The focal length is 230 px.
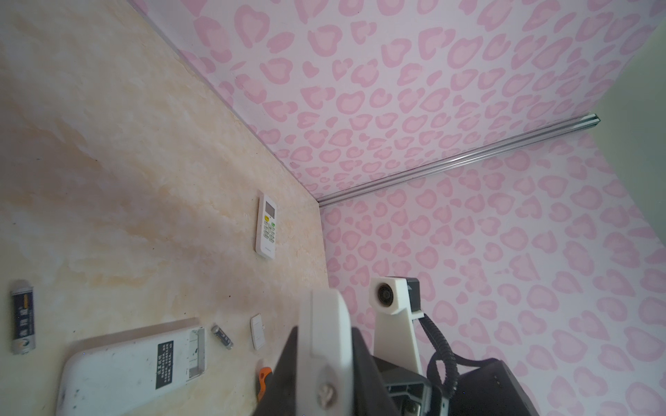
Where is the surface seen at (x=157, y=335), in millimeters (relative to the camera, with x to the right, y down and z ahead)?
(-173, 124, 242)

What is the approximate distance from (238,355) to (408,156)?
29.04 inches

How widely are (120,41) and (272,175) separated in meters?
0.357

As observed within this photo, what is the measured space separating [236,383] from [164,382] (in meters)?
0.135

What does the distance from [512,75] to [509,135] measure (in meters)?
0.277

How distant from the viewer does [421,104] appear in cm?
62.5

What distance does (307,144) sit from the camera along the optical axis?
691mm

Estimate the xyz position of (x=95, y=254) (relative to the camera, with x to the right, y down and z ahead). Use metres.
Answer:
(-0.217, 0.042, 0.220)

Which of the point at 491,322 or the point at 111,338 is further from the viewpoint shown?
the point at 491,322

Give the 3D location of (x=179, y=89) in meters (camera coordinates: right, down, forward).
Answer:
(-0.233, -0.179, 0.376)

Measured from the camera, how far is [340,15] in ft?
1.368

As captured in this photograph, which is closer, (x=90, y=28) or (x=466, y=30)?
(x=90, y=28)

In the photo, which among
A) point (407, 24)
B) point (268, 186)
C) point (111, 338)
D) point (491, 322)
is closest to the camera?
point (111, 338)

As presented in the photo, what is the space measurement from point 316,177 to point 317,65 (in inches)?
15.83

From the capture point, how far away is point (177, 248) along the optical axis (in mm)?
304

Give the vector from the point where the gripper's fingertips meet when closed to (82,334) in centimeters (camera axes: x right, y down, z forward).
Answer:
(-20.7, 5.1, 10.5)

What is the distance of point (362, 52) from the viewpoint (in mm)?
481

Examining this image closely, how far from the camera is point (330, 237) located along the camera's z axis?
950 mm

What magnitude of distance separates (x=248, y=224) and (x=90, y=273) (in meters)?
0.258

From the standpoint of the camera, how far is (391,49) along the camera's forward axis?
0.483 m

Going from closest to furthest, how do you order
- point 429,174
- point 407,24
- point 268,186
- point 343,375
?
1. point 343,375
2. point 407,24
3. point 268,186
4. point 429,174

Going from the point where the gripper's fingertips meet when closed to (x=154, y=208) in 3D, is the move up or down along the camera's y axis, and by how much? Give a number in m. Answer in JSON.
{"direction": "up", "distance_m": 0.050}

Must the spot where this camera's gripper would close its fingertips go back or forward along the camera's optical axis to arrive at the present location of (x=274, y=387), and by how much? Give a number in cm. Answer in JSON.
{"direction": "back", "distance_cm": 3.0}

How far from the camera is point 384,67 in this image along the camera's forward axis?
51.7 cm

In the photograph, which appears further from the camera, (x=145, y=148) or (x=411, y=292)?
(x=145, y=148)

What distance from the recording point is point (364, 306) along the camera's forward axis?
0.823 m

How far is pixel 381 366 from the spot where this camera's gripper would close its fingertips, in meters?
0.142
